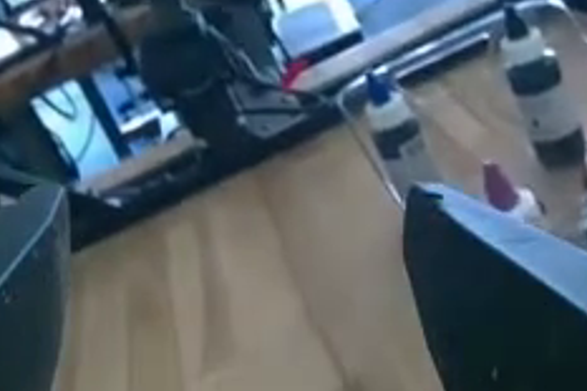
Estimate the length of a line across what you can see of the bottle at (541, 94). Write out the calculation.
Actual size ≈ 11.6 cm
Endpoints: (509, 5), (568, 166)
Apparent size = √((568 - 509)² + (166 - 5)²) = 171 px
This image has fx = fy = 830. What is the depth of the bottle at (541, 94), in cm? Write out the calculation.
Distance from the camera = focal length · actual size / apparent size = 830 · 11.6 / 171 = 56.3 cm
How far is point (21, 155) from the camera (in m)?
1.932
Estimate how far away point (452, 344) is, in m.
0.095
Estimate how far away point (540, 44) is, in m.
0.545
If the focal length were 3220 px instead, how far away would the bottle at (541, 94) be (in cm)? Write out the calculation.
Distance from the camera = focal length · actual size / apparent size = 3220 · 11.6 / 171 = 218.4 cm
